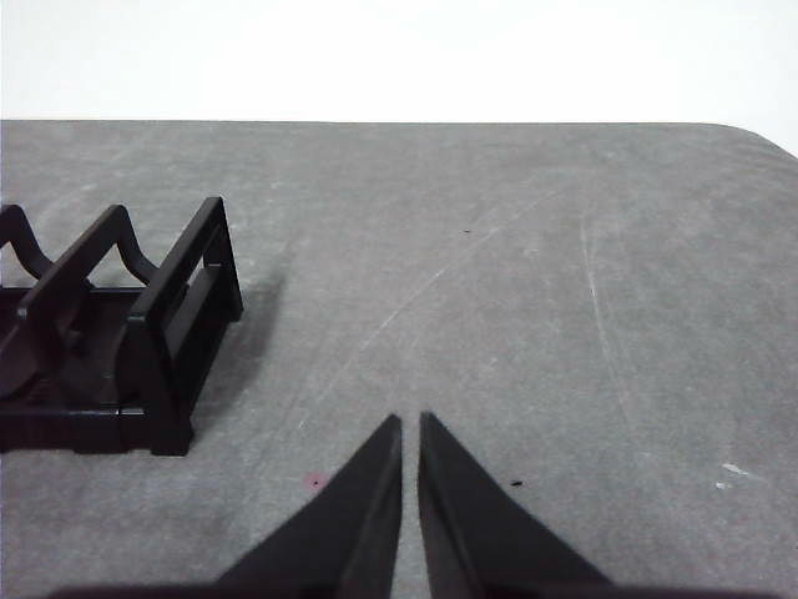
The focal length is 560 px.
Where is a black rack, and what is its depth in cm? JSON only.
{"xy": [81, 383], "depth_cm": 25.1}
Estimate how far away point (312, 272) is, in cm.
39.8
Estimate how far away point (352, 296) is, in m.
0.37
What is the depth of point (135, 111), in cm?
66.7
